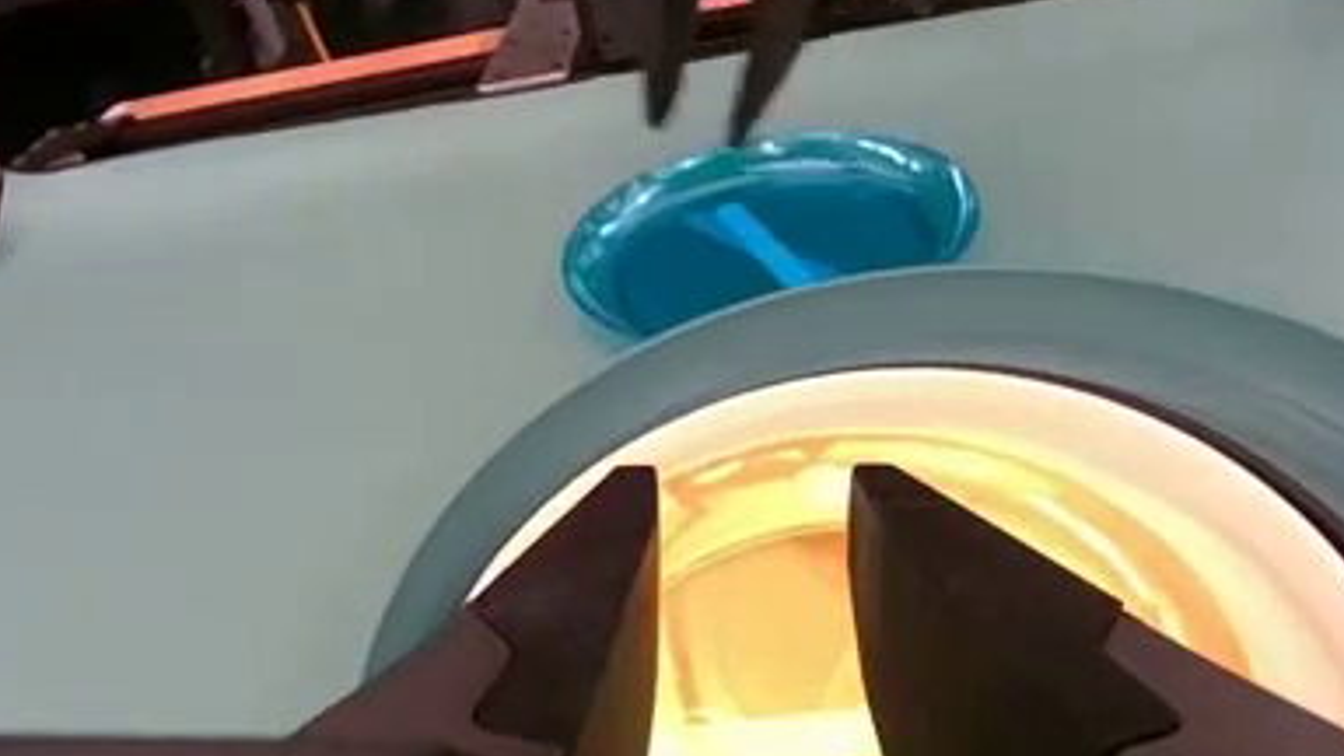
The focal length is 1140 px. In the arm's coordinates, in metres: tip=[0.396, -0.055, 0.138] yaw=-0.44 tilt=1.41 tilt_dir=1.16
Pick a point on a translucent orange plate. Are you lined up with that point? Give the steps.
Translucent orange plate: pixel (768, 610)
Spot straight below the gripper: below the picture
Offset right in the picture ≈ -0.003 m
Offset up in the picture ≈ 0.099 m
Picture right, in the arm's axes = (cos(yaw), sin(yaw)) = (cos(-0.44), sin(-0.44)) = (0.905, -0.426)
Picture up, in the arm's axes = (-sin(yaw), cos(yaw)) = (0.426, 0.905)
Move = offset right × picture right + offset up × picture up = -0.003 × (0.905, -0.426) + 0.099 × (0.426, 0.905) = (0.039, 0.091) m
Target = tip + move = (0.396, -0.055) + (0.039, 0.091) = (0.435, 0.036) m
Distance to move = √(0.039² + 0.091²) = 0.099 m
Lined up (within 0.02 m)? 0.099 ≥ 0.02, so no
